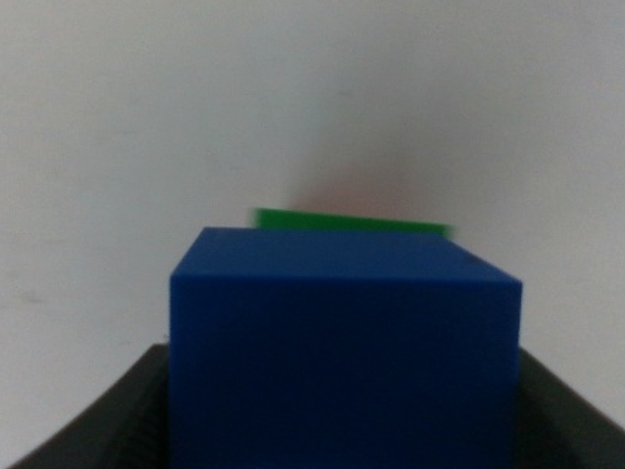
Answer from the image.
fingers -> the blue cube at <343, 359>: lateral, vertical, depth? Answer in a sentence.
=> The blue cube at <343, 359> is 0.3 centimetres to the right, 0.8 centimetres up and 0.1 centimetres forward.
